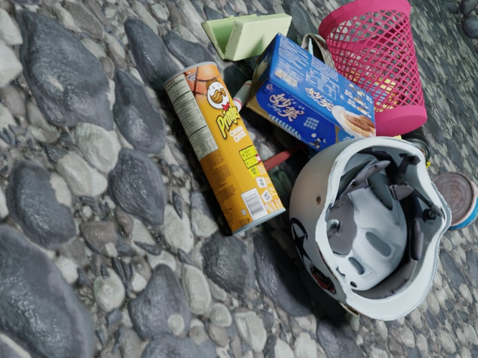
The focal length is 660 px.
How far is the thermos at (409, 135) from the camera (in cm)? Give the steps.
Edge pixels: (422, 105), (428, 166)
True size parallel to the image plane ≈ 14.0 cm
Size in the image = √((428 - 422)² + (166 - 105)²) = 61 px
Depth = focal length · true size / size in the image = 660 · 14.0 / 61 = 151.5 cm
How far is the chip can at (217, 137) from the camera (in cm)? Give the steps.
Edge pixels: (186, 67), (259, 224)
True size parallel to the image plane ≈ 22.5 cm
Size in the image = √((259 - 186)² + (224 - 67)²) = 173 px
Depth = focal length · true size / size in the image = 660 · 22.5 / 173 = 85.8 cm
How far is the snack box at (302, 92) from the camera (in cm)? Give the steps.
Edge pixels: (258, 59), (375, 135)
True size parallel to the image plane ≈ 22.6 cm
Size in the image = √((375 - 258)² + (135 - 59)²) = 140 px
Depth = focal length · true size / size in the image = 660 · 22.6 / 140 = 106.5 cm
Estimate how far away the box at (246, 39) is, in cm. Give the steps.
Edge pixels: (202, 27), (291, 17)
True size parallel to the image plane ≈ 15.1 cm
Size in the image = √((291 - 202)² + (27 - 17)²) = 90 px
Depth = focal length · true size / size in the image = 660 · 15.1 / 90 = 110.7 cm
